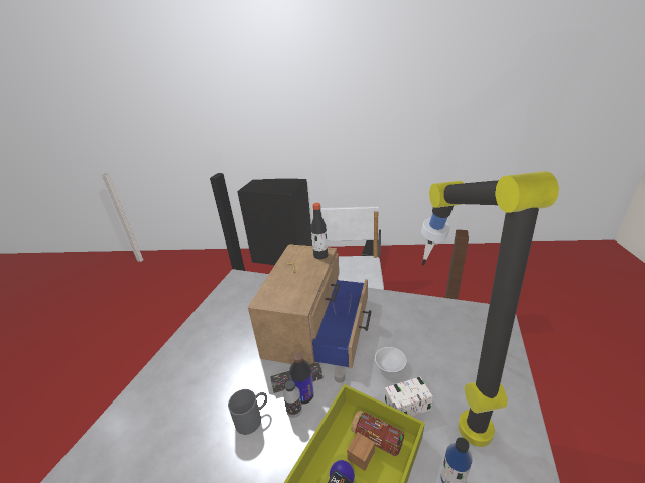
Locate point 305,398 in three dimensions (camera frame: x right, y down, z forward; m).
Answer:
(-0.054, 0.514, 1.089)

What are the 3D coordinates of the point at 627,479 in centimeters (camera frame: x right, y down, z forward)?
(139.9, 109.4, 153.2)

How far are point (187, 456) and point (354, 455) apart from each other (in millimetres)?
490

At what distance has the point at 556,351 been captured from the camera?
215.8 centimetres

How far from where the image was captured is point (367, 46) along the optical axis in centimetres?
252.8

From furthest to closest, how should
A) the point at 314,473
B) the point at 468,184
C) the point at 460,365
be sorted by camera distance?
the point at 460,365 > the point at 314,473 > the point at 468,184

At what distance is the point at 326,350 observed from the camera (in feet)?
3.876

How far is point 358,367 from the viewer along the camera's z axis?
120.8cm

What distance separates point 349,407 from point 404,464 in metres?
0.225

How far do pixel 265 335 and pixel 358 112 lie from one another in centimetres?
217.7

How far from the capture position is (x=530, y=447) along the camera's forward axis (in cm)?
94.1

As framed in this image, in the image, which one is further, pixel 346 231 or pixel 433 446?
pixel 346 231

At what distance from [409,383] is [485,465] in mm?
275

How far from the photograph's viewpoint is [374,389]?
3.699 feet

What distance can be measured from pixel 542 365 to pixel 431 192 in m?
1.755

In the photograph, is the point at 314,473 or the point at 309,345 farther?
the point at 309,345

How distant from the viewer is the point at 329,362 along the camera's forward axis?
47.68 inches

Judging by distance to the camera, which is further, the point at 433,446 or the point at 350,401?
the point at 350,401

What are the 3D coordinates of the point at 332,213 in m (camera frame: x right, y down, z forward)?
(0.065, -0.188, 2.264)

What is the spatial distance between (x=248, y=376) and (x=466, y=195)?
3.105ft

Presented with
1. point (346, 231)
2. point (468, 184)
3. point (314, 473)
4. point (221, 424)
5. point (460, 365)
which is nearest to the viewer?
point (468, 184)

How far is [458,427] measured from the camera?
3.274 feet

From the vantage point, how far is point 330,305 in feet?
4.865
